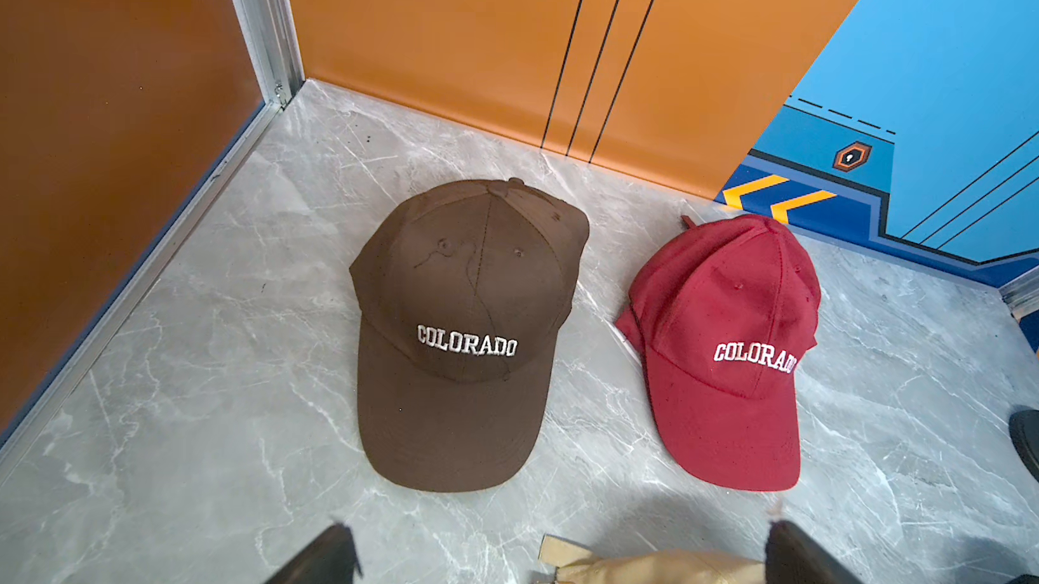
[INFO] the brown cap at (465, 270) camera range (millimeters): 302
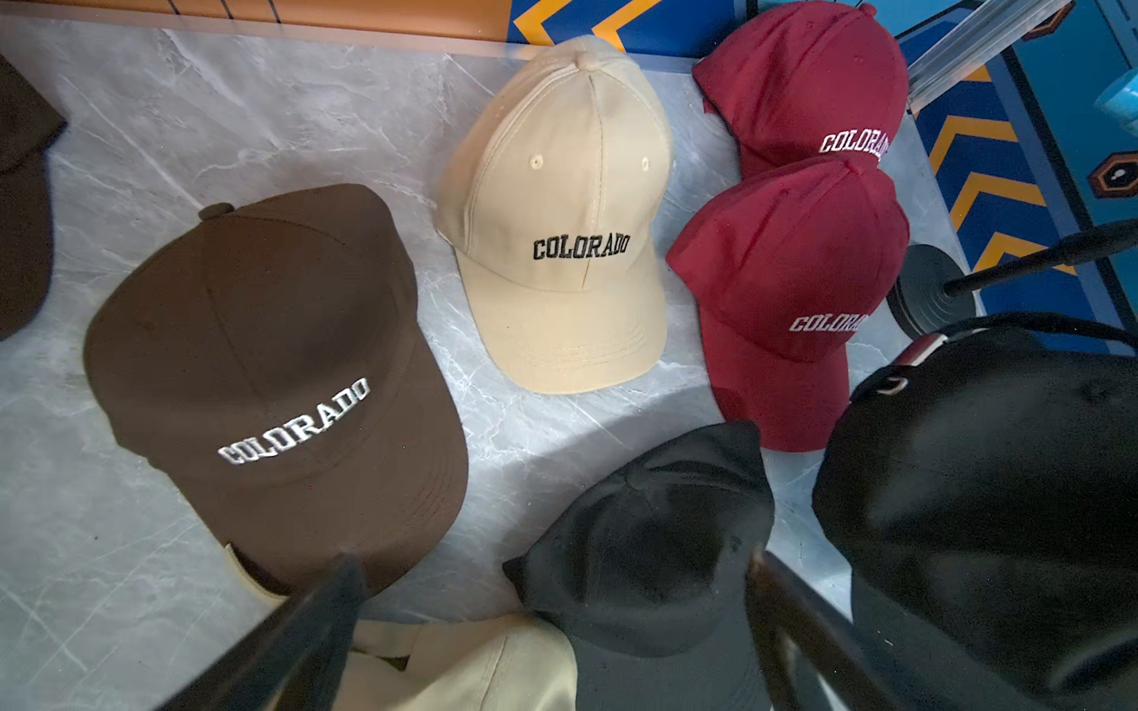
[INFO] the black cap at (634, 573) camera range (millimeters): 236
